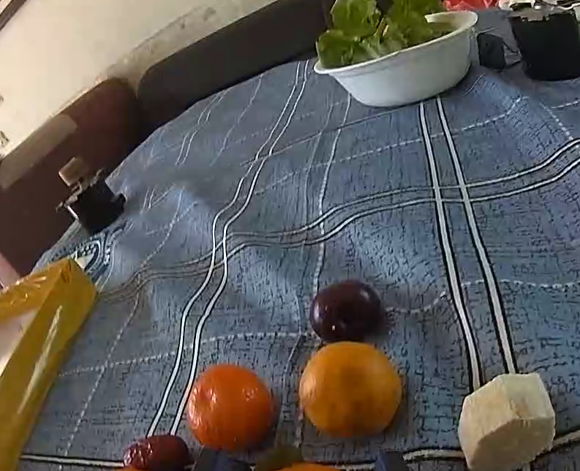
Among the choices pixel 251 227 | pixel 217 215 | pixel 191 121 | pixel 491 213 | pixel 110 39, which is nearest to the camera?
pixel 491 213

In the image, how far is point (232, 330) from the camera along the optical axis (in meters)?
0.232

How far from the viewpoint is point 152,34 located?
1796 mm

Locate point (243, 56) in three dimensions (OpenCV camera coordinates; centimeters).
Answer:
(-16.6, -67.0, 156.7)

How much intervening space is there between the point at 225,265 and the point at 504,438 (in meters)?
0.214

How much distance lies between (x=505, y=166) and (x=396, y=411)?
0.166 meters

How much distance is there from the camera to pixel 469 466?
11.2cm

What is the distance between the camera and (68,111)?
1.638 metres

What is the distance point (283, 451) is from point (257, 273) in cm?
12.5

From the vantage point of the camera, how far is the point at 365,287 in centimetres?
18.9

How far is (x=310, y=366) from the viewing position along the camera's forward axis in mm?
151

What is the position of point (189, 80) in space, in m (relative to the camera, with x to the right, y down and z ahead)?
(-0.384, -0.624, 1.674)

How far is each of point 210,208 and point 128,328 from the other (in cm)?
12.2

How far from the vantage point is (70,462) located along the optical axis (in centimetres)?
21.4

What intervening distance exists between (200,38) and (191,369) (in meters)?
1.828

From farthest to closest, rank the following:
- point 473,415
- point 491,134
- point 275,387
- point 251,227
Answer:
point 251,227, point 491,134, point 275,387, point 473,415

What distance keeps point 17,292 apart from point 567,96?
1.683 ft

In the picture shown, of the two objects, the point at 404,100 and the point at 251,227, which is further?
the point at 404,100

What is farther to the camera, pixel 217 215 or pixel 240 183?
pixel 240 183

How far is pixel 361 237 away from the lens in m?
0.243

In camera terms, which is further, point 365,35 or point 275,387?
point 365,35

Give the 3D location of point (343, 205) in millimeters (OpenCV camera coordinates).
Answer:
(33, -19, 277)

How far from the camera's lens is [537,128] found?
0.243 metres
